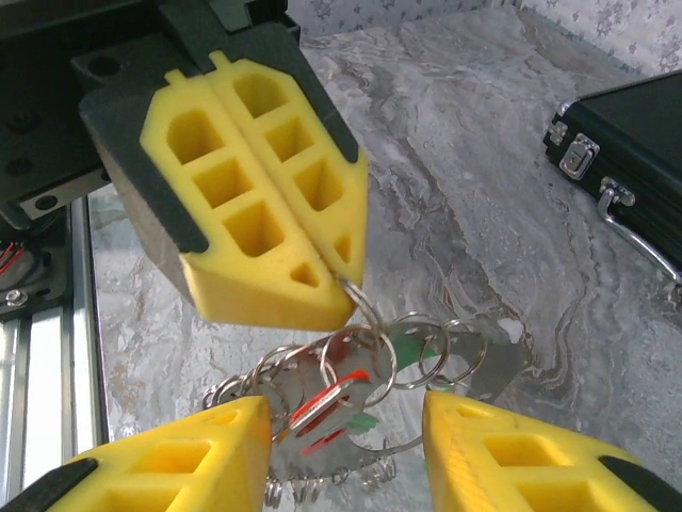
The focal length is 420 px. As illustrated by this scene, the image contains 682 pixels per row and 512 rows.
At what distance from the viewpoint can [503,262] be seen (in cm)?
36.1

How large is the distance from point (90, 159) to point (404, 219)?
0.308 meters

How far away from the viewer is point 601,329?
322 millimetres

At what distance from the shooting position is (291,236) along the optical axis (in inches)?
3.60

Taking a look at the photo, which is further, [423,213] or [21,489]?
[423,213]

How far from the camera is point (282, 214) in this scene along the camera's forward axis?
0.301 ft

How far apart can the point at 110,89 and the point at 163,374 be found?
25.1 cm

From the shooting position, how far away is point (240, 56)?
0.316 ft

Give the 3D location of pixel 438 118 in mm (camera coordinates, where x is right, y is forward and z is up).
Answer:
(115, 497, 165)

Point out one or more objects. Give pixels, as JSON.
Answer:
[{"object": "split ring", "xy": [359, 304]}]

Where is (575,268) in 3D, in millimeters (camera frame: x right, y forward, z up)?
(203, 359, -10)

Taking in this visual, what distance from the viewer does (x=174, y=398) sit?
0.282 metres

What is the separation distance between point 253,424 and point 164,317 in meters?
0.271

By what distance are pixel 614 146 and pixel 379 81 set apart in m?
0.297

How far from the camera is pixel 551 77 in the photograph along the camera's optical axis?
1.860ft

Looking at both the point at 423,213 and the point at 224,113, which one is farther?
the point at 423,213

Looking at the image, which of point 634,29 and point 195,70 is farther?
point 634,29

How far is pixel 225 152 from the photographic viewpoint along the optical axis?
8.8 cm
